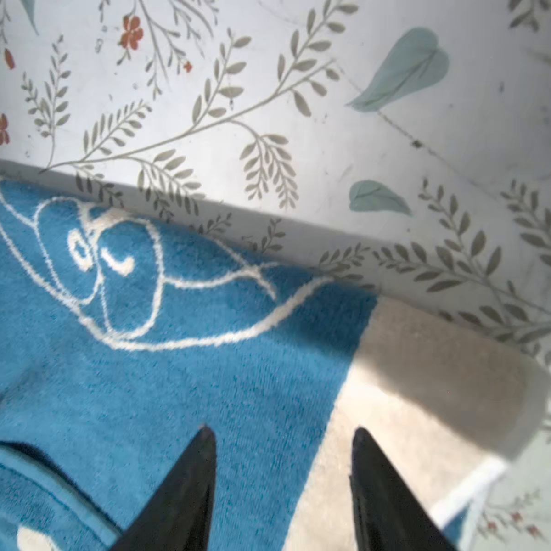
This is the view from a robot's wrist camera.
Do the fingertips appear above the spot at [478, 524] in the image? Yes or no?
yes

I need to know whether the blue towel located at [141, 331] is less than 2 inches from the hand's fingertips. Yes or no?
no

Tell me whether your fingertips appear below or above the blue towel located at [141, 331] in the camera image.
below

